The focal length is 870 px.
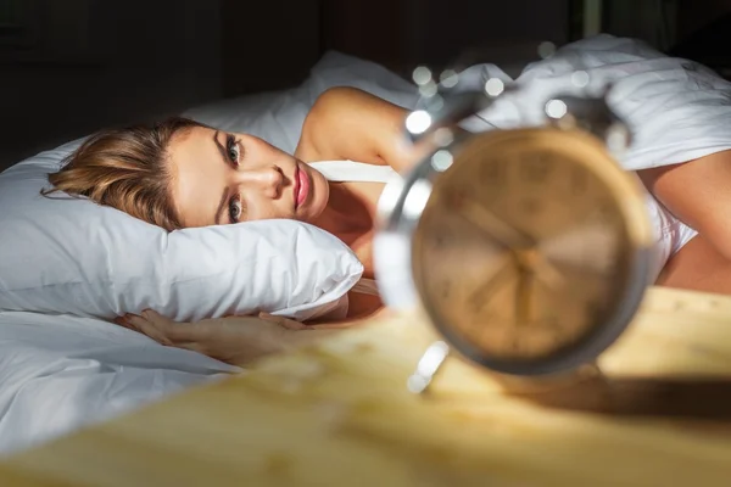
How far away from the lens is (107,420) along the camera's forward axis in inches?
18.4

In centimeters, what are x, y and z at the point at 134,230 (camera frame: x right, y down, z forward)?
(-24, -1, 91)

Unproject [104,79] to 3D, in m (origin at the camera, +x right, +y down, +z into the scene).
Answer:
(-0.36, -0.22, 1.18)

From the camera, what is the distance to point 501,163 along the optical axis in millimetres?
507

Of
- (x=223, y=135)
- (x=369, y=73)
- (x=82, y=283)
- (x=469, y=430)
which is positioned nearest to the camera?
(x=469, y=430)

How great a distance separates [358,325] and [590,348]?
235 millimetres

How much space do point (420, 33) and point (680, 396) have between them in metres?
1.17

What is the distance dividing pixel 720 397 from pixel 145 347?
18.1 inches

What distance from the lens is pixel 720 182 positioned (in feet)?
3.29

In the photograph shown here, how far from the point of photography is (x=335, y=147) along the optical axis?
1.23 meters

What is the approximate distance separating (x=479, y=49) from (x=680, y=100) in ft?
1.90

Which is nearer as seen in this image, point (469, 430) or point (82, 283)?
point (469, 430)

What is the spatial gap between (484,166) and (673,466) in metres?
0.19

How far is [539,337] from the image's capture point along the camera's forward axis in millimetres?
512

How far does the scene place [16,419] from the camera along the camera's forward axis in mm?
659

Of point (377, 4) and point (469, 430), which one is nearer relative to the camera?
point (469, 430)

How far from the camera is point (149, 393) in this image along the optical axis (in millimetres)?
632

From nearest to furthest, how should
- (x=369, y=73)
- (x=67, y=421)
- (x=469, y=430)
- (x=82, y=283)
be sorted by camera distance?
1. (x=469, y=430)
2. (x=67, y=421)
3. (x=82, y=283)
4. (x=369, y=73)

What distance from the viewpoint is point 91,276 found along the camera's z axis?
0.86 meters

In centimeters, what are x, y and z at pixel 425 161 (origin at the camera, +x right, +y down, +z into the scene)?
(3, -5, 50)

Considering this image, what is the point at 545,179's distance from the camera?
505 millimetres

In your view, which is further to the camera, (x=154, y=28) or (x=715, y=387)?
(x=154, y=28)

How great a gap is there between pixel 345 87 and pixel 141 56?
0.98ft
